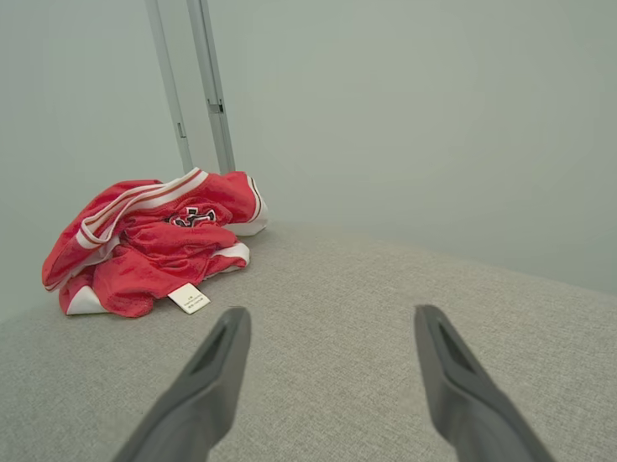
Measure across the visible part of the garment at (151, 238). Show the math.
Actual size ≈ 25.8 cm
Opposite edges: (47, 289), (256, 189)
Size in pixels = √((256 - 47)² + (289 - 189)²) = 232 px
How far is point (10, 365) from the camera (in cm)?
37.4
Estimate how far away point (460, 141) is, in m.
0.708
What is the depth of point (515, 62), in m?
0.606
